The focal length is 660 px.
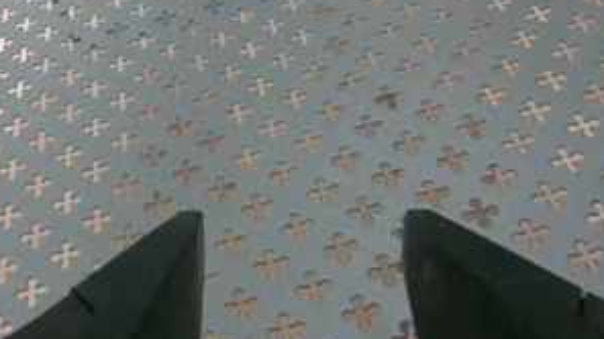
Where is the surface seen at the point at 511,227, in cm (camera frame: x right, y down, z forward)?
(4.3, 1.2, 14.4)

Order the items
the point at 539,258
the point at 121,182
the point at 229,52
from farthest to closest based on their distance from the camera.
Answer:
the point at 229,52
the point at 121,182
the point at 539,258

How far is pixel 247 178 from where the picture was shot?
0.522ft

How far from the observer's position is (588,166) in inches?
5.93

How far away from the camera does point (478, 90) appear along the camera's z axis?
0.17 metres

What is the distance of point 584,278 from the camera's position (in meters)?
0.14

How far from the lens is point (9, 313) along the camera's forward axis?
0.479 feet

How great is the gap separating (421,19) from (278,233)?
0.252ft

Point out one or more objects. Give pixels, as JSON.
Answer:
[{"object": "mesh tray", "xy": [262, 11]}]

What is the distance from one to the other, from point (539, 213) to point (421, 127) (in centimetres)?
3.4

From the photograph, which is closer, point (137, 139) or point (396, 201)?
point (396, 201)

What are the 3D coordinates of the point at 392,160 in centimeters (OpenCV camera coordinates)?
(2.1, -0.2, 15.8)

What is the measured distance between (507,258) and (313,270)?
0.06 metres

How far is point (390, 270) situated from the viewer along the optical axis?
0.464ft

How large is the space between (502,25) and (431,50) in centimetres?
2.1

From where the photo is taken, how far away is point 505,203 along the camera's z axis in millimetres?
148

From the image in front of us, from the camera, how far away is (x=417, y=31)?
0.18m

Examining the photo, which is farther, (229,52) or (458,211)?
(229,52)
